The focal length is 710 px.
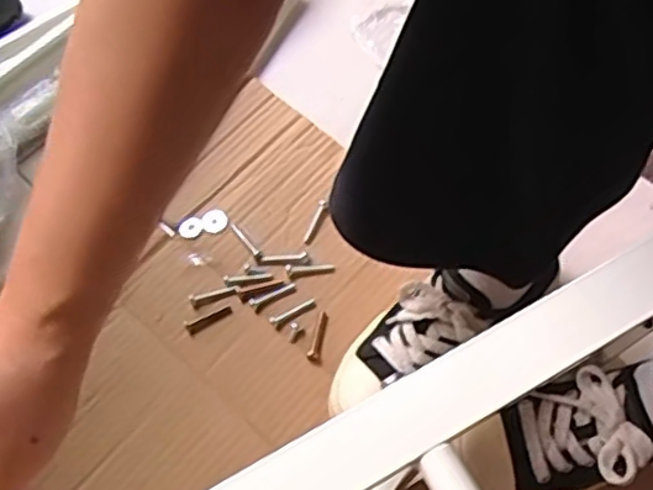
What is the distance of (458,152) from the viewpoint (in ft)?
1.328

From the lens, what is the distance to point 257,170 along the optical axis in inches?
28.24

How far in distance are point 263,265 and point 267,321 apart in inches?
2.10

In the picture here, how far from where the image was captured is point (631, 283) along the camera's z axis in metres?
0.292

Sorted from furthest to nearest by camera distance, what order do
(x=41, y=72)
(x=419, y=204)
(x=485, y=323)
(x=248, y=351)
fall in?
1. (x=41, y=72)
2. (x=248, y=351)
3. (x=485, y=323)
4. (x=419, y=204)

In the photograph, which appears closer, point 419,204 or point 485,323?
point 419,204

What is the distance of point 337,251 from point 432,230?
225mm

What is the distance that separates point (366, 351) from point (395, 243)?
15.5 cm

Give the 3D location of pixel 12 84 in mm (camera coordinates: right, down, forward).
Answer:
(-317, -163, 742)

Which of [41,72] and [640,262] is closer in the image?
[640,262]

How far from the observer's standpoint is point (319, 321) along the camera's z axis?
2.126ft

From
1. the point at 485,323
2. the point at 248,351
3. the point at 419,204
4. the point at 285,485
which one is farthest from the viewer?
the point at 248,351

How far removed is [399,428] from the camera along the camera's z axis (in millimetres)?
275

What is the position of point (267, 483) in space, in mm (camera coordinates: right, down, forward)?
(-22, 90, 269)

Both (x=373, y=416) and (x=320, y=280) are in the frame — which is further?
(x=320, y=280)

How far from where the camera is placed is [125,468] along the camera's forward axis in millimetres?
602

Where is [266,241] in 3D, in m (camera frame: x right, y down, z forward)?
(-0.058, -0.004, 0.685)

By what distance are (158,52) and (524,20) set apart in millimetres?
159

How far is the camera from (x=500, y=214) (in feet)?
1.463

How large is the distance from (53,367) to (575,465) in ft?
1.313

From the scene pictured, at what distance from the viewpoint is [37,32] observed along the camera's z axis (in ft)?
2.513

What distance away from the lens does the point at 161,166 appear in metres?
0.309

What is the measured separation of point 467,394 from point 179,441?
39.5cm
